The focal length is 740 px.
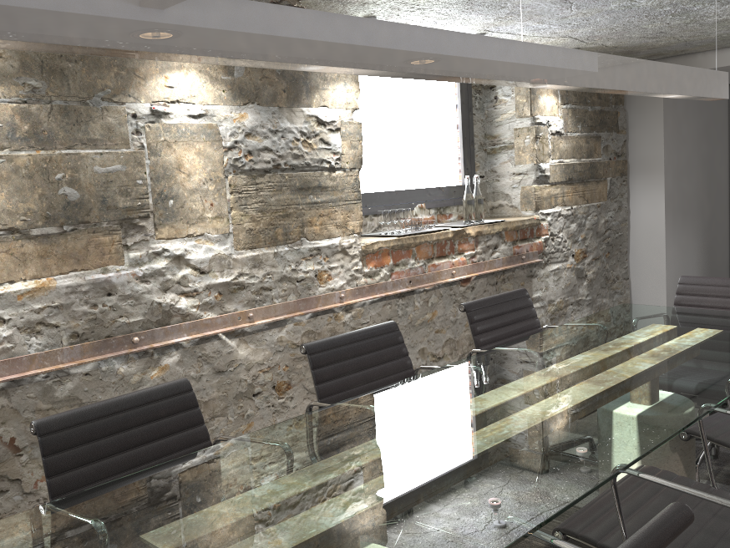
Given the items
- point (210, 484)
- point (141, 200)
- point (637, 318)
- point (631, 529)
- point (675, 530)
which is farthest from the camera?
point (637, 318)

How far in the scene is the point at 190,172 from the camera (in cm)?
307

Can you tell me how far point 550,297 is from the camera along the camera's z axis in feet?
16.7

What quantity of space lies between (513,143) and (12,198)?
3.39 meters

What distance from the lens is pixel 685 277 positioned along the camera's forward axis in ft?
11.6

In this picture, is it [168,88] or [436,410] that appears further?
[168,88]

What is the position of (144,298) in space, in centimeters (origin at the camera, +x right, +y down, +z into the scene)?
(-88, 10, 293)

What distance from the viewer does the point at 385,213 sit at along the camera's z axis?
4.06 m

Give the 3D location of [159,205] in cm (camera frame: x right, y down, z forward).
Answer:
(-83, -28, 298)

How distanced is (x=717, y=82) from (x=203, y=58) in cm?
249

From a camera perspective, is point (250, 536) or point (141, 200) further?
point (141, 200)

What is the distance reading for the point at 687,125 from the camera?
5.97 metres

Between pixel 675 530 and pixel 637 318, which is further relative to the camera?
pixel 637 318

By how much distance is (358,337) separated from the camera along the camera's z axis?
8.93ft

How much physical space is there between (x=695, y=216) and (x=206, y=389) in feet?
15.2

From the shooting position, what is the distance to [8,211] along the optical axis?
8.40 feet

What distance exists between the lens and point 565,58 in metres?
2.23

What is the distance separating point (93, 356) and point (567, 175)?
11.8 feet

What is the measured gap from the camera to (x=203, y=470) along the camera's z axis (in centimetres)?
180

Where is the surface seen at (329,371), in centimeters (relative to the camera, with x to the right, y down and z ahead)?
(-12, 34, 258)

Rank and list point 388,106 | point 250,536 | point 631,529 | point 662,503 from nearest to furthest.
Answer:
point 250,536
point 631,529
point 662,503
point 388,106

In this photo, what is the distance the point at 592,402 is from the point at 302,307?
1.67 m

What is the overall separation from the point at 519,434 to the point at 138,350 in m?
1.60
